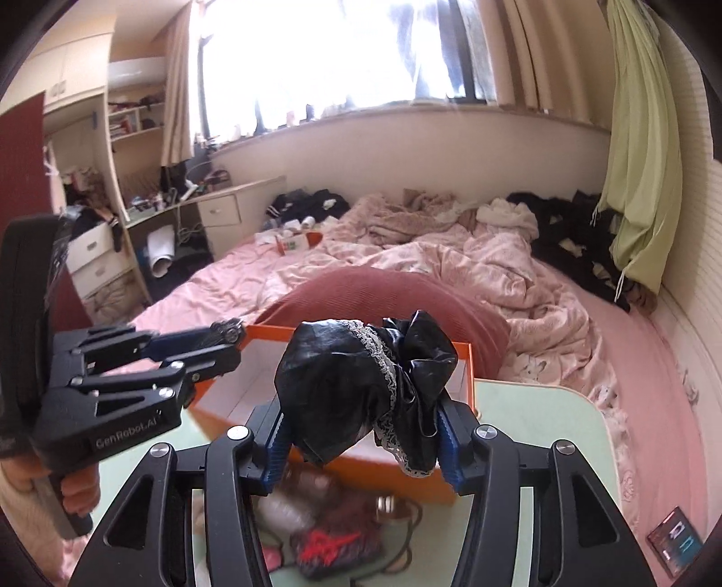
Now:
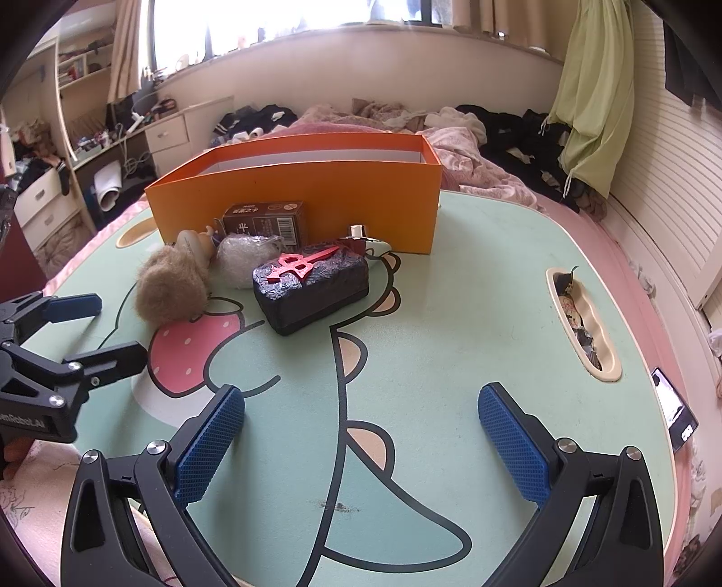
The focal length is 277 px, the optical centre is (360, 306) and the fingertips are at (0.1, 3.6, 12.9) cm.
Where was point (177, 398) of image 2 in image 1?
out of view
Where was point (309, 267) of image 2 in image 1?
[334, 553]
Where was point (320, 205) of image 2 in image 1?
[349, 477]
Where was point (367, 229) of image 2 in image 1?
[393, 500]
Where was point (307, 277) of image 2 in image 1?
[332, 562]
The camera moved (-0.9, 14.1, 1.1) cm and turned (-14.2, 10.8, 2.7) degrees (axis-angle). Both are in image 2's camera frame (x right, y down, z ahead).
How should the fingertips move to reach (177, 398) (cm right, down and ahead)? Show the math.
Match in image 1: out of view, so can't triangulate
Estimated depth ≈ 11.1 cm
Right of the camera ≈ -9.2 cm
Down from the camera ≈ 4.7 cm
From the fingertips = (right, down, depth) − fingertips = (-9.2, 4.7, 11.1) − (0.1, 3.6, 12.9) = (-9.3, 1.1, -1.8) cm
If I closed now, would that point be between the fingertips? no
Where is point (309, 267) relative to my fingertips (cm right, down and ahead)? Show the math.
Match in image 1: (334, 553)
Lens distortion: too large to triangulate
Estimated depth ≈ 13.7 cm
Right of the camera = (x − centre x) × depth ÷ focal length = (309 − 360) × 13.7 ÷ 277 = -2.5 cm
Down from the camera = (y − centre y) × depth ÷ focal length = (267 − 306) × 13.7 ÷ 277 = -1.9 cm
From the fingertips = (right, down, depth) − fingertips = (-2.5, -1.9, 13.7) − (0.1, 3.6, 12.9) = (-2.6, -5.5, 0.8) cm
If I closed now, would that point be between the fingertips? no
